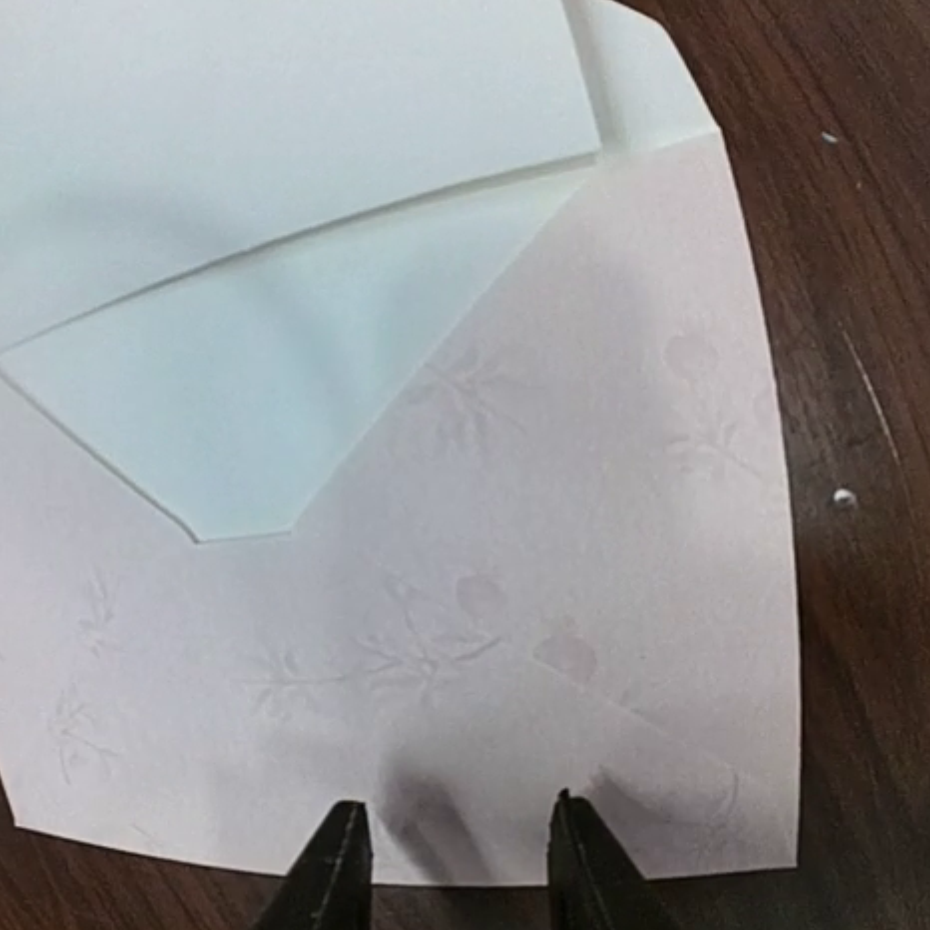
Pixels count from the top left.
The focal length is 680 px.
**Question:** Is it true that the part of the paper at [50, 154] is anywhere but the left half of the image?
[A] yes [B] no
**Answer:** [B]

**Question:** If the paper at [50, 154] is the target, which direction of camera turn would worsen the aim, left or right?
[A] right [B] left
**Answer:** [A]

